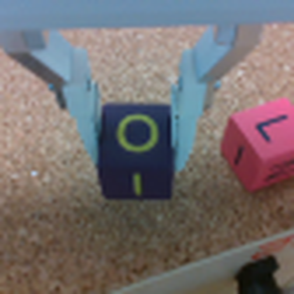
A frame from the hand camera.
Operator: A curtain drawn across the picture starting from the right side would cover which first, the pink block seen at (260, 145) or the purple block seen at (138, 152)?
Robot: the pink block
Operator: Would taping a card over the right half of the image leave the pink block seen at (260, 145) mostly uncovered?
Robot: no
